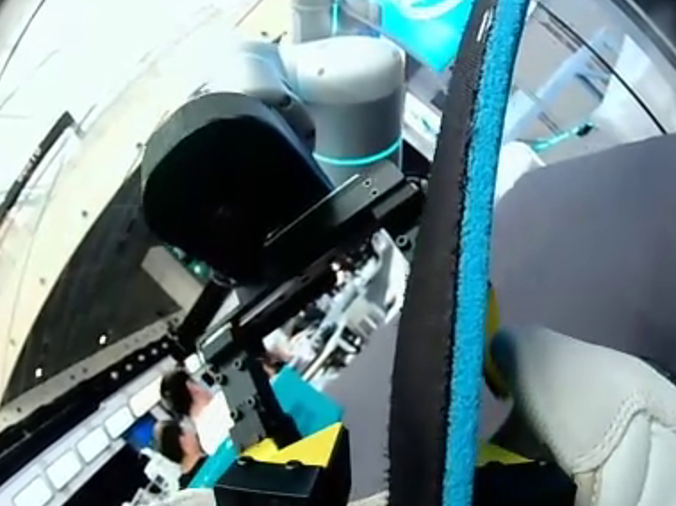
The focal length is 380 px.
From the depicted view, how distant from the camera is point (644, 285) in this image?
7.98 inches

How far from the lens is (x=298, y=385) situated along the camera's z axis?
0.662 metres

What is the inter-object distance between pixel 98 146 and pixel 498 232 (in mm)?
6033

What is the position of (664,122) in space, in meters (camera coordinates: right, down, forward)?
(1.472, -0.667, 1.187)

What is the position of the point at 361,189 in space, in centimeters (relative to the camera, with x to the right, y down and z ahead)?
(1.0, -2.9, 16.9)

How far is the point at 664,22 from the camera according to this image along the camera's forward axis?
89.1 cm

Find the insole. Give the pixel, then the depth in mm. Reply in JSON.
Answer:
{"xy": [455, 293], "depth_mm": 54}

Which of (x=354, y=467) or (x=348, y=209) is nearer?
(x=348, y=209)

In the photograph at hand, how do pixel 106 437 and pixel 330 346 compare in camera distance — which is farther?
pixel 106 437

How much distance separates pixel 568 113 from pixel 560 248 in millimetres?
3264

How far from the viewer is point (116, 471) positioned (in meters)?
4.527

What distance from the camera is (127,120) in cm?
498.6

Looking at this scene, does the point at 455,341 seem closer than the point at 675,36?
Yes

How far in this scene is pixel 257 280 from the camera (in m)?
0.187

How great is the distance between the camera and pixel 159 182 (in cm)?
13.5

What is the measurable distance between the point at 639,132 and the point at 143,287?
7559 millimetres

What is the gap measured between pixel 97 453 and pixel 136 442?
79.8 centimetres

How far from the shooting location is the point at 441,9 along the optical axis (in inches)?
49.85
